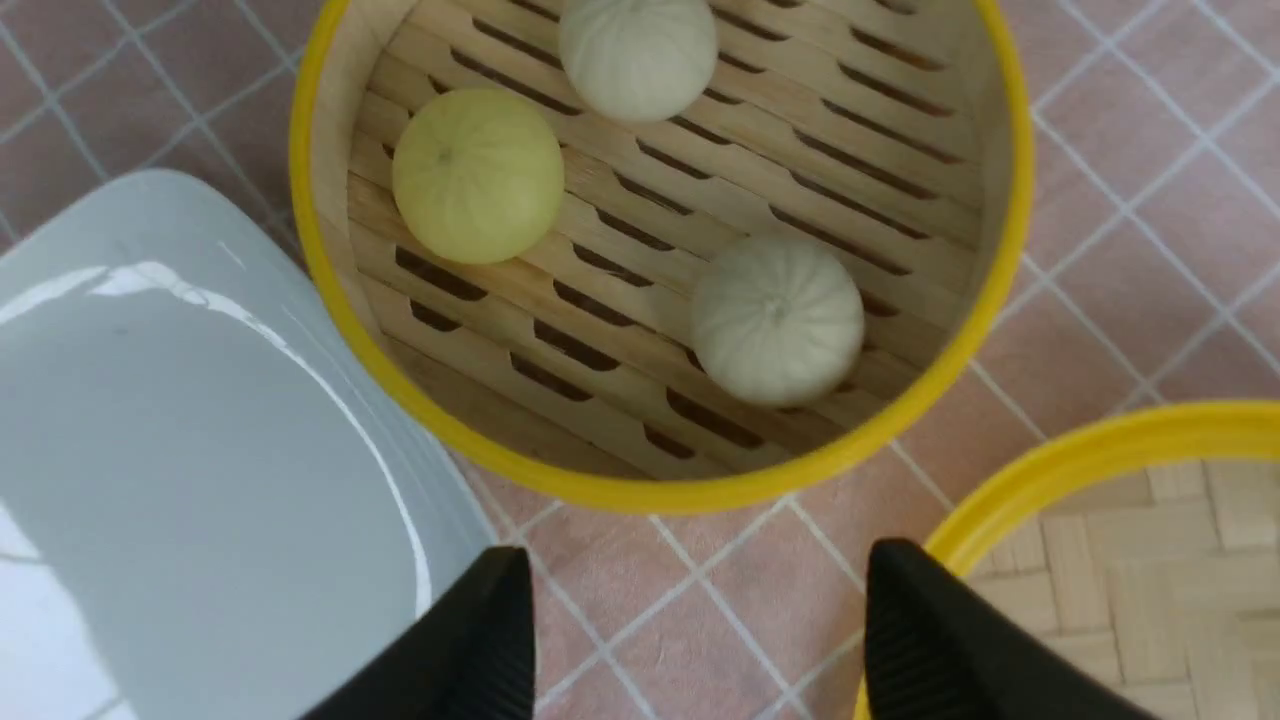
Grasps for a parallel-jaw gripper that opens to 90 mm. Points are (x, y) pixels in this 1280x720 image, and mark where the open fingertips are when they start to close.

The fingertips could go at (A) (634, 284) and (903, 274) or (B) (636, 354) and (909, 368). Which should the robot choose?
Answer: A

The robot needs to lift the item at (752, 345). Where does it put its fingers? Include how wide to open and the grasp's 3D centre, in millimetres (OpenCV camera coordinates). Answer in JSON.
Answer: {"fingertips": [[716, 423], [822, 241]], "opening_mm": 70, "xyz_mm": [36, -15, 292]}

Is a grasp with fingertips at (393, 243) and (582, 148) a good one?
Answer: Yes

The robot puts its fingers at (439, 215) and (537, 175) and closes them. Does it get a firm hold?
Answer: No

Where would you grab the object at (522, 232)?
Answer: [[382, 245], [592, 145]]

